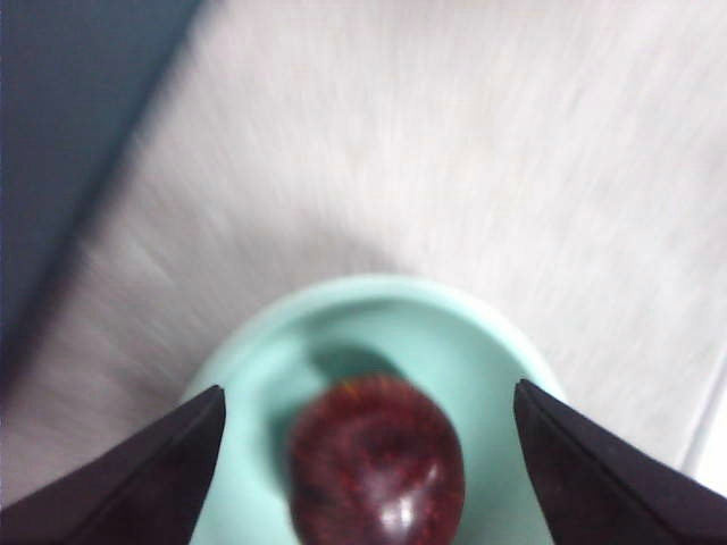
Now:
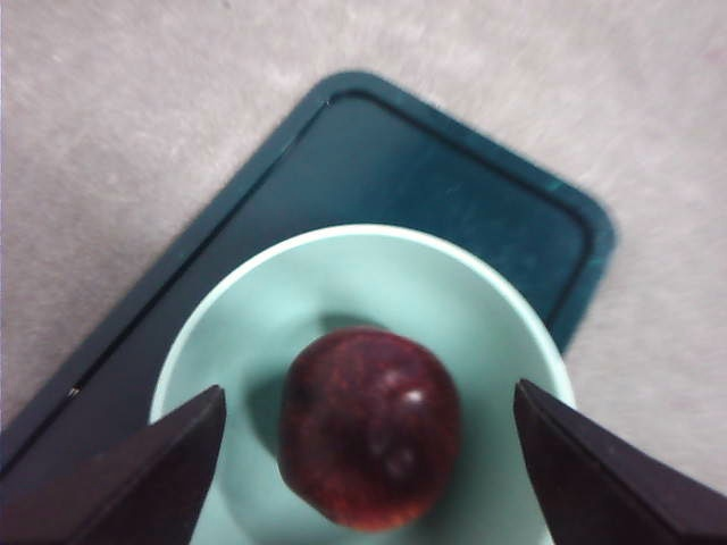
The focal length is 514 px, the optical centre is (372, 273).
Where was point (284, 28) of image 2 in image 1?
out of view
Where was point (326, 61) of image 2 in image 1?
out of view
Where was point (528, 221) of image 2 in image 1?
out of view
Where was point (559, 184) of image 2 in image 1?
out of view
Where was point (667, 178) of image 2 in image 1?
out of view
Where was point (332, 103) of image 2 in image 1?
out of view
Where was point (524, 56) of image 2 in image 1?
out of view
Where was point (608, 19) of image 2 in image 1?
out of view
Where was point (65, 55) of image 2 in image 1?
out of view
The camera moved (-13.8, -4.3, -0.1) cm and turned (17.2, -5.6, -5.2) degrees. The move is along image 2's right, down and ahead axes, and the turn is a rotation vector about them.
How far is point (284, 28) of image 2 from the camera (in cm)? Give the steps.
Same point in image 1: out of view, so can't triangulate
Estimated depth ≈ 27.7 cm
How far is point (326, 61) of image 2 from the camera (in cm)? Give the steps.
Same point in image 1: out of view, so can't triangulate
Estimated depth ≈ 27.0 cm
